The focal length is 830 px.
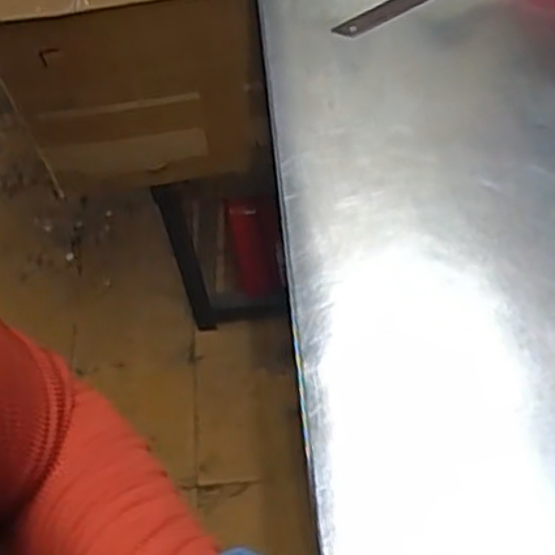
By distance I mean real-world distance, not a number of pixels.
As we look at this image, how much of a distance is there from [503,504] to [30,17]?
620 millimetres

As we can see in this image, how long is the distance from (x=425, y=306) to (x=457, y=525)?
116mm

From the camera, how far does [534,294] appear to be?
46.8 cm

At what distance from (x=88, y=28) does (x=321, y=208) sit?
0.409m

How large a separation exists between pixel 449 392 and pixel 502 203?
4.96 inches

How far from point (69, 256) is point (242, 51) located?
0.796 metres

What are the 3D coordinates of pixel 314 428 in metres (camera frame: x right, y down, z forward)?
(0.018, 0.077, 0.440)

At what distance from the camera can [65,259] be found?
1532 mm

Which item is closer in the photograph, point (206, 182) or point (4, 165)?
point (206, 182)

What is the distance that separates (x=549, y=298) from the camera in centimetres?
46.6

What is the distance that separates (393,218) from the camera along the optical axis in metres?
0.502

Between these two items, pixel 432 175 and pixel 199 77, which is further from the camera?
pixel 199 77

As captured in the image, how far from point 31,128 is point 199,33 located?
0.780 feet

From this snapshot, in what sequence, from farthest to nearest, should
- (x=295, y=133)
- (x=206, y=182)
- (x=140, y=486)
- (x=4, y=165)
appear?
(x=4, y=165) > (x=206, y=182) > (x=295, y=133) > (x=140, y=486)

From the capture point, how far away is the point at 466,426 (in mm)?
431

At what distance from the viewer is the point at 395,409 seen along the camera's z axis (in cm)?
43.9

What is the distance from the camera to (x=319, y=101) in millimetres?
562

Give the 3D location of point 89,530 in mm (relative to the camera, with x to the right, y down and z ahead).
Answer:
(-73, 98, 331)

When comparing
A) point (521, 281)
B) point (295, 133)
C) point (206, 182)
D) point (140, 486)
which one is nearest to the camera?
point (140, 486)

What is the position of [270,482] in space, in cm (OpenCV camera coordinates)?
(-1.1, 29.2, 123.2)

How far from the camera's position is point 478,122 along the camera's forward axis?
53.5 cm

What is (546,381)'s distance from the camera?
17.30 inches

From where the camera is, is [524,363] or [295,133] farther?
[295,133]
